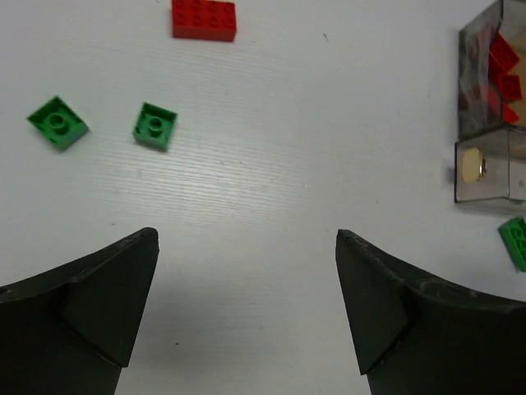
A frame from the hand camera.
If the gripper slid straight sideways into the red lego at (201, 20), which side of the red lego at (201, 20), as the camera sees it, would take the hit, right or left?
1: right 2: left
1
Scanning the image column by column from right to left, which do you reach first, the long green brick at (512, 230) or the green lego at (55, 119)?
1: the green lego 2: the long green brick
2
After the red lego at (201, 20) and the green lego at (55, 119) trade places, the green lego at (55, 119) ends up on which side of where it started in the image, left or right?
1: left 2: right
2
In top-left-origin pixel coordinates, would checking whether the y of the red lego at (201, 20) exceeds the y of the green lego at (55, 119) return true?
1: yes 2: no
2
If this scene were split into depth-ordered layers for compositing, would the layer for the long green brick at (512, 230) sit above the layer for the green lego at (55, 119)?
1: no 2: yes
1
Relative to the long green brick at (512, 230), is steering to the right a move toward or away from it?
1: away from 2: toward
2
